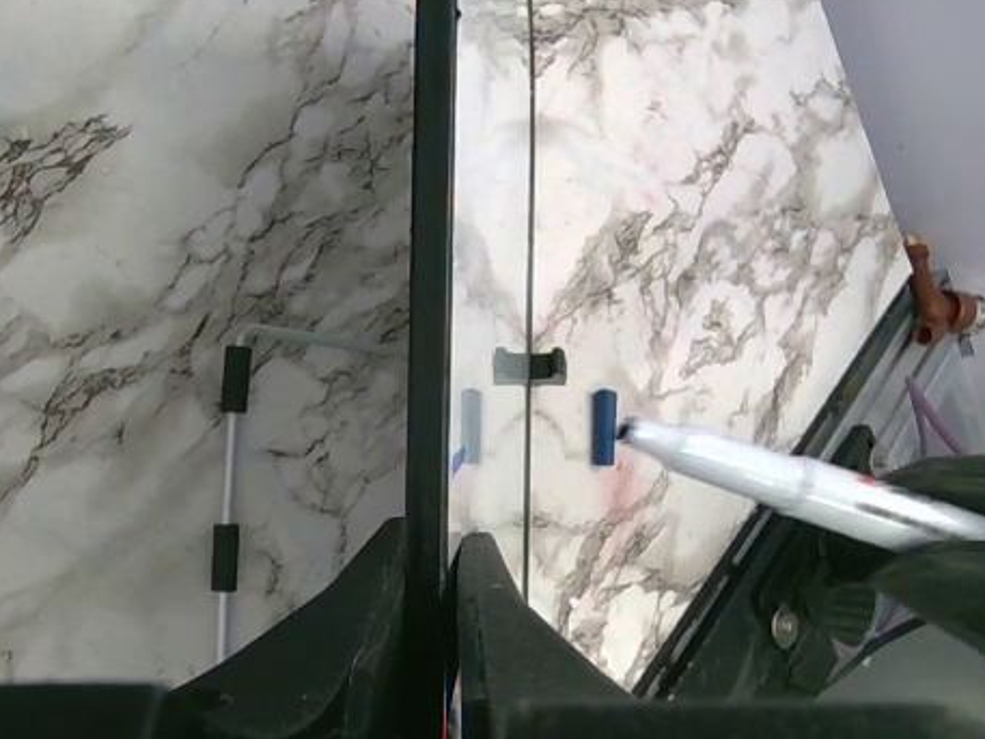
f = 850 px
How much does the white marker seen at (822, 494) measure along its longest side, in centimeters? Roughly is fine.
Around 6cm, longest side.
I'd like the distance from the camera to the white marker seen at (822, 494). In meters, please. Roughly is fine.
Close to 0.13m.
